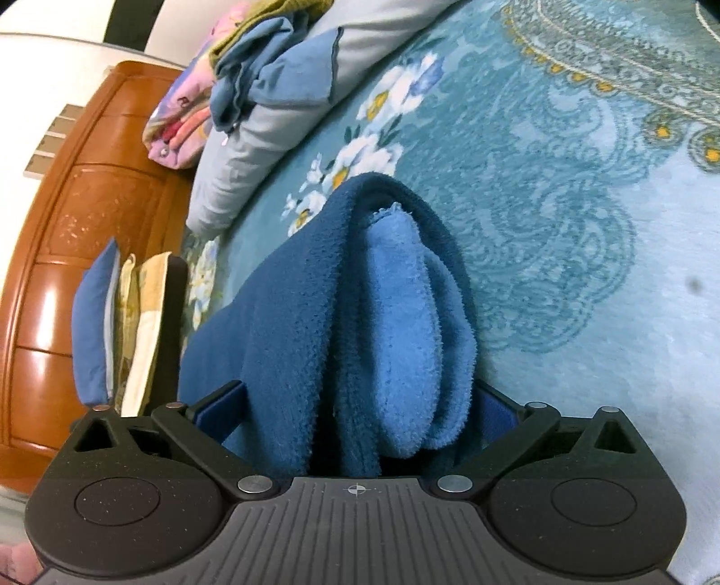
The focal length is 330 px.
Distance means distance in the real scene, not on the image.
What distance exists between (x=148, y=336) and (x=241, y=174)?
0.453 meters

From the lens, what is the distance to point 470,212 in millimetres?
162

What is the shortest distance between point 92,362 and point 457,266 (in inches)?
30.79

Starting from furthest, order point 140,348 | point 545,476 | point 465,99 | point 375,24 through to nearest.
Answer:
point 140,348
point 375,24
point 465,99
point 545,476

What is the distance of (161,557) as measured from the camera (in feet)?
0.109

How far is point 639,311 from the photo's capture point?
0.088 m

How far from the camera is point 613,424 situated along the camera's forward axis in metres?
0.068

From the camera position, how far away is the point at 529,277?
0.130m

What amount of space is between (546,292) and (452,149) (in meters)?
0.106

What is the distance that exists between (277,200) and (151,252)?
75.5cm

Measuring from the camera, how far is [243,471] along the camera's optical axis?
0.199 feet

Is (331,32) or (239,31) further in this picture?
(239,31)

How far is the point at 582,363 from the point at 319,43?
343 millimetres

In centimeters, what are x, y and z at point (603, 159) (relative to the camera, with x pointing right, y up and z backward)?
(10.5, 6.3, -10.3)

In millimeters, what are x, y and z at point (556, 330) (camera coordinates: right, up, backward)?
(79, -9, -116)

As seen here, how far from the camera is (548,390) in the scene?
0.113 meters

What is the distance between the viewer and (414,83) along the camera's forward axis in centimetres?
21.9

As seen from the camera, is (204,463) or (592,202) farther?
(592,202)

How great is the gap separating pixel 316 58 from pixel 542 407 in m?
0.342

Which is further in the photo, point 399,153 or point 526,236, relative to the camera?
point 399,153

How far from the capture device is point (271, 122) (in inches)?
13.08

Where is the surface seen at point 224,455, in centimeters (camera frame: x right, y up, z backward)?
(-2.9, -3.3, -6.6)

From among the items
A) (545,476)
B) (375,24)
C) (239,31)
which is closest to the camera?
(545,476)
